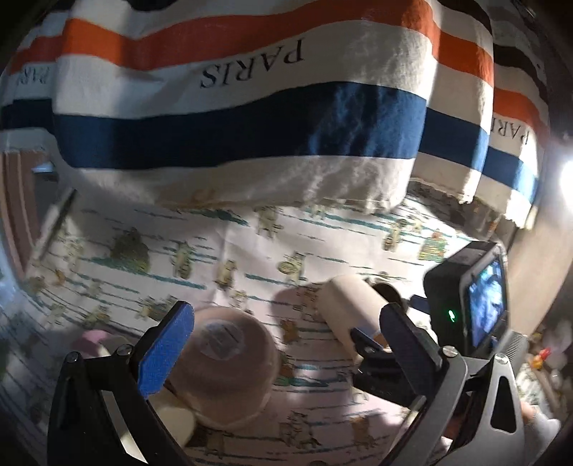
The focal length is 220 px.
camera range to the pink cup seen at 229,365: 12 cm
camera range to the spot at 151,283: 27 cm
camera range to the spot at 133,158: 18 cm
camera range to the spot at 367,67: 13 cm
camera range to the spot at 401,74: 13 cm
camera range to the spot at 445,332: 10 cm
